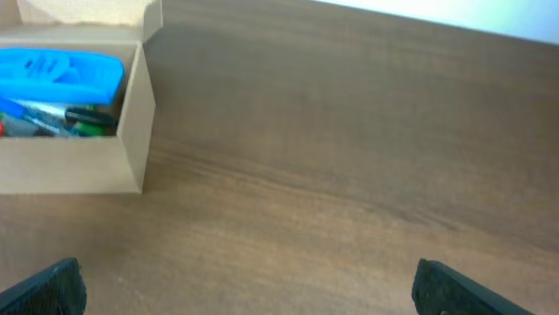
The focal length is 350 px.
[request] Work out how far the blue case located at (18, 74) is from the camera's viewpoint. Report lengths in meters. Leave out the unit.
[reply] 0.338
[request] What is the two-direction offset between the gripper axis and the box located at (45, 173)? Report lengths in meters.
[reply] left 0.205 / down 0.091
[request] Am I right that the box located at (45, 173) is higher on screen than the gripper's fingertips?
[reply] yes
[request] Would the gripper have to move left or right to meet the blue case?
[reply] left
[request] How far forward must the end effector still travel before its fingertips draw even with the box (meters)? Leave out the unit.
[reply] 0.225
